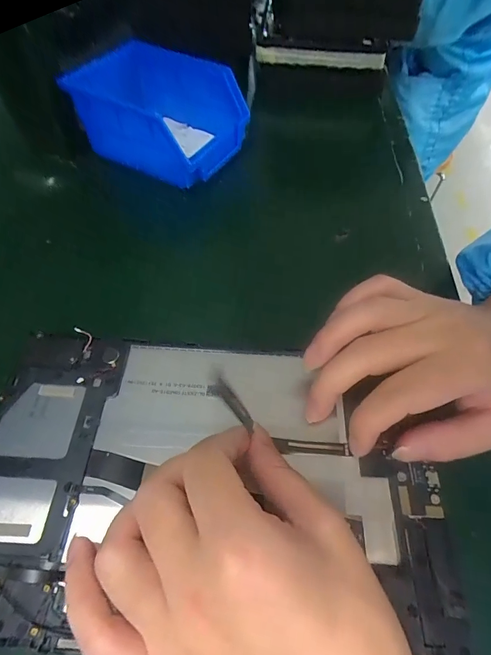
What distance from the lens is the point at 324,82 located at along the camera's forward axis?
45.1cm

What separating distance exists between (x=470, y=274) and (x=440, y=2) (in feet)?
1.748

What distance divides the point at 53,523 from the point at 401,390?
18.0 centimetres

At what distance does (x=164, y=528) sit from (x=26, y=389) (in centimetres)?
12.9

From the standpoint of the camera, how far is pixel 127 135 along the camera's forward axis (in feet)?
1.091

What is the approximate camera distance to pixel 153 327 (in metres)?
0.537

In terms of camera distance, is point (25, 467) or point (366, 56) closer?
point (25, 467)

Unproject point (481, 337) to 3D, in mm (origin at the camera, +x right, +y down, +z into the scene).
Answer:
(119, 5, 186)

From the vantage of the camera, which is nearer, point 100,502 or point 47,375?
point 100,502

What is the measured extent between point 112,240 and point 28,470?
0.332 meters

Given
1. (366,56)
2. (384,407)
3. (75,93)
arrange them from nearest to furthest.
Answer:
(384,407) → (75,93) → (366,56)

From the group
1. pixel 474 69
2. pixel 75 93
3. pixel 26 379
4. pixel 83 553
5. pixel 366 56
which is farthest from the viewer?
pixel 474 69

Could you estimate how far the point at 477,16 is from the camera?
23.02 inches

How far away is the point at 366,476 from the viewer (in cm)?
19.3

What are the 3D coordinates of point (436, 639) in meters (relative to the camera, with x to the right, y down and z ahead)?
(0.082, 0.134, 0.158)

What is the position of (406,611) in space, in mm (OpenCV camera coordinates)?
(71, 124, 161)

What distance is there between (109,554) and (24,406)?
0.360ft

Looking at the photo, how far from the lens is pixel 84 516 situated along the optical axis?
180 mm

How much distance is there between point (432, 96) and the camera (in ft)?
2.342

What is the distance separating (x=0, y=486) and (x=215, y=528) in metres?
0.128

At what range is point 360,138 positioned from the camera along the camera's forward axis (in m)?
0.498

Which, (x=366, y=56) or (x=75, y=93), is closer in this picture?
(x=75, y=93)

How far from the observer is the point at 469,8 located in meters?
0.566
